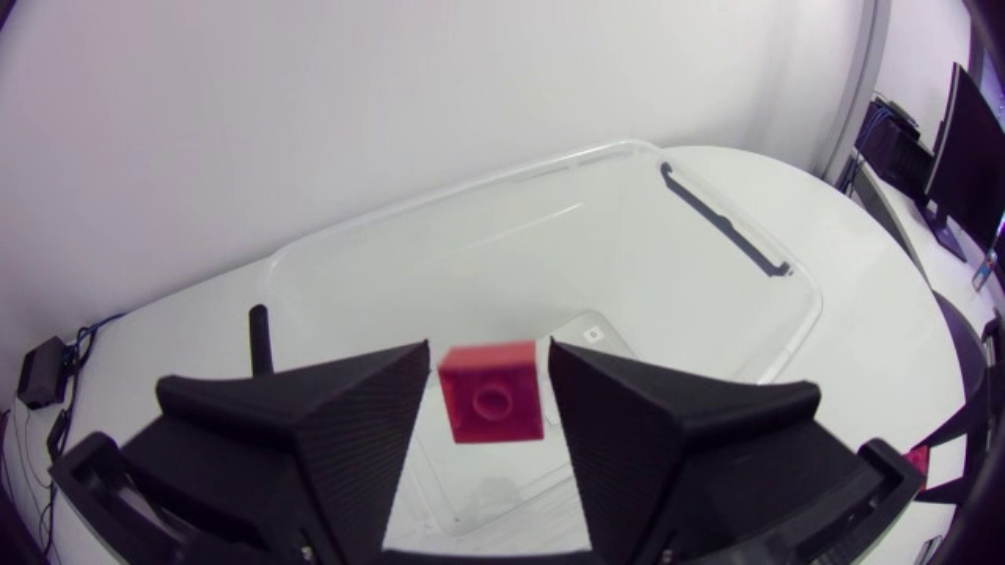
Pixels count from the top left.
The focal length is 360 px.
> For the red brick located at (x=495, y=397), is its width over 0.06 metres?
no
